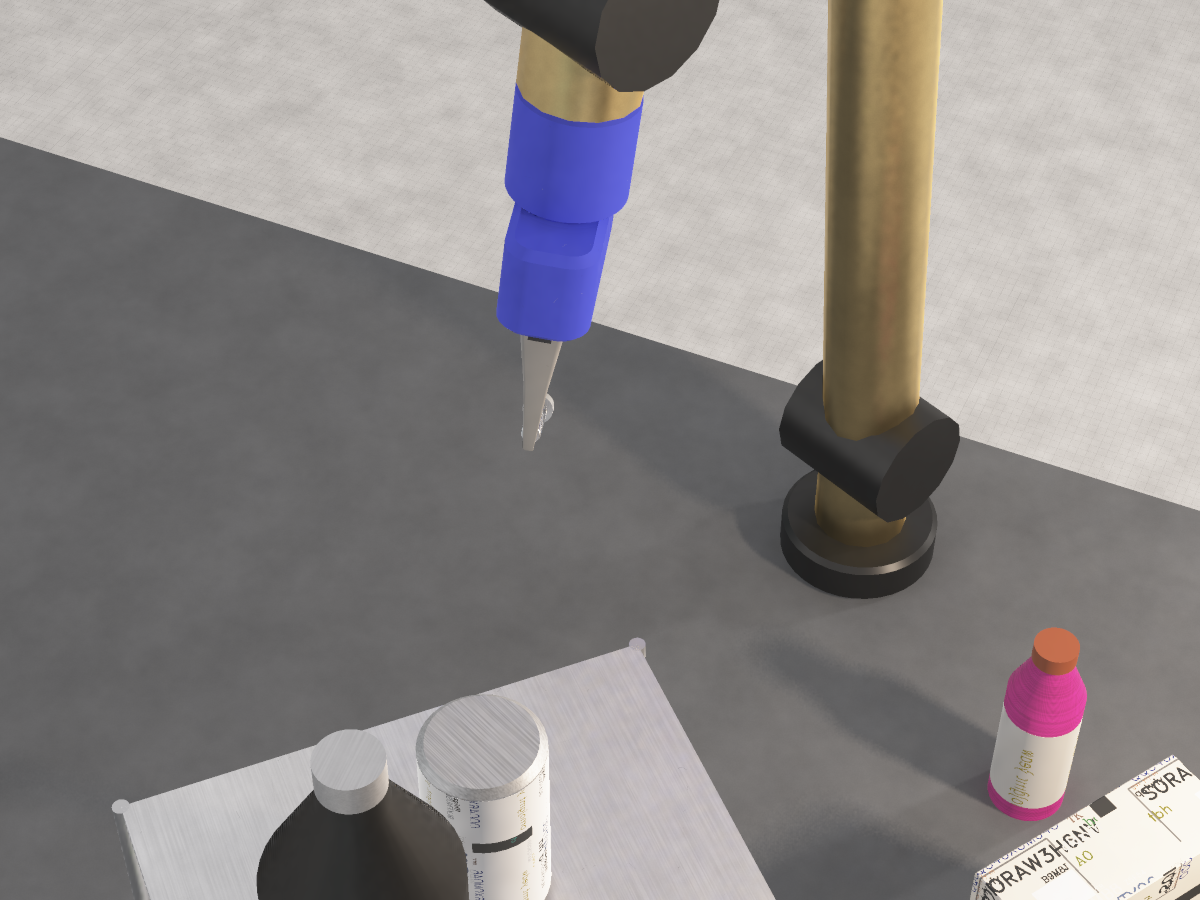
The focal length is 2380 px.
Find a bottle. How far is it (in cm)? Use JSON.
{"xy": [1038, 729], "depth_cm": 158.8}
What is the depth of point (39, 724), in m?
1.718
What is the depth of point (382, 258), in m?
2.075
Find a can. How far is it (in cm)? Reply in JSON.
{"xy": [491, 792], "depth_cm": 116.3}
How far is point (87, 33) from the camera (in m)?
3.697
